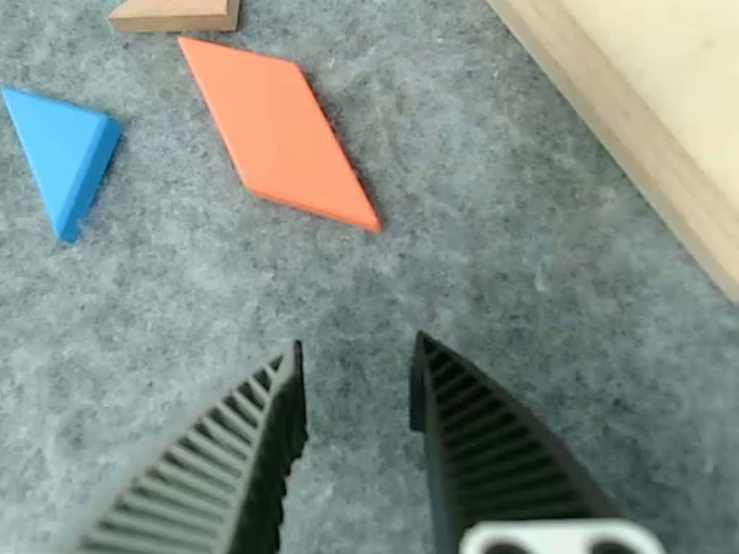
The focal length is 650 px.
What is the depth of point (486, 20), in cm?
17.7
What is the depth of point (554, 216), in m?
0.163
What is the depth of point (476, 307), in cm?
16.1
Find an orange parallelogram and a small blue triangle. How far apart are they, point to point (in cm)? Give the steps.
Orange parallelogram: at (278, 130), depth ~ 17.4 cm
Small blue triangle: at (62, 149), depth ~ 18.3 cm
Offset across the image ~ 6.2 cm
Depth offset = 18.3 - 17.4 = 0.9 cm
Total distance = sqrt(offset across the image**2 + depth offset**2) = sqrt(6.2**2 + 0.9**2) = 6.3 cm
